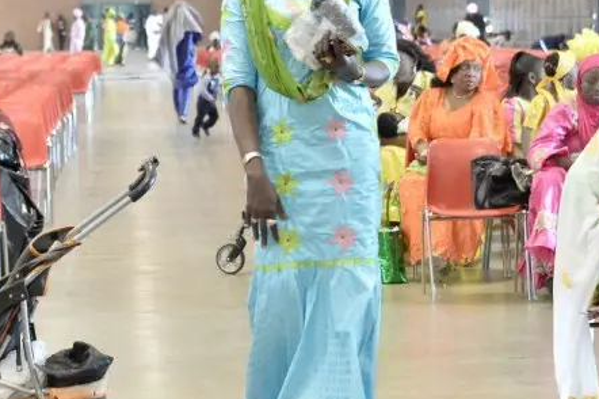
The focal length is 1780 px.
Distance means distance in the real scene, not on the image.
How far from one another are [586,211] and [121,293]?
4537 mm

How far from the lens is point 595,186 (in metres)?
5.86

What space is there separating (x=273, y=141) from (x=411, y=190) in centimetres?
525

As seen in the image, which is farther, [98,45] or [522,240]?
[98,45]

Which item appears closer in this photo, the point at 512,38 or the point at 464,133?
the point at 464,133

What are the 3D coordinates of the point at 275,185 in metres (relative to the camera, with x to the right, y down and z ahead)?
(-0.07, -0.04, 5.10)

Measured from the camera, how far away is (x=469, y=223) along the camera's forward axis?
10314mm

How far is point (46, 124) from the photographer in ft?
48.1

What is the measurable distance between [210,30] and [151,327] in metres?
46.0

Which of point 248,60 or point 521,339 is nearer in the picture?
point 248,60

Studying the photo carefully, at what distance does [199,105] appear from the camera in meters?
21.9

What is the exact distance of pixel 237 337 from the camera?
336 inches

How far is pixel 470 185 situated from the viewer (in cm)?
994

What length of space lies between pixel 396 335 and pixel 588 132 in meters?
1.35

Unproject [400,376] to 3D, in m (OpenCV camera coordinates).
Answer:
(0.42, 0.74, 7.43)

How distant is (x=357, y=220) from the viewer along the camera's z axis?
199 inches

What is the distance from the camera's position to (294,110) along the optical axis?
5.05m

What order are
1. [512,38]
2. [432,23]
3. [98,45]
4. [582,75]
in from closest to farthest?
1. [582,75]
2. [512,38]
3. [432,23]
4. [98,45]

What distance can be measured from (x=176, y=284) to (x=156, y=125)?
14.3 m

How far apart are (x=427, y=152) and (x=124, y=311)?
200 centimetres

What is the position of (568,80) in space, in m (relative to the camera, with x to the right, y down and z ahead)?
(1.59, -0.70, 10.50)

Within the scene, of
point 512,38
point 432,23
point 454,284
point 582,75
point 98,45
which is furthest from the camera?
point 98,45

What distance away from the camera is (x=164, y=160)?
1871cm
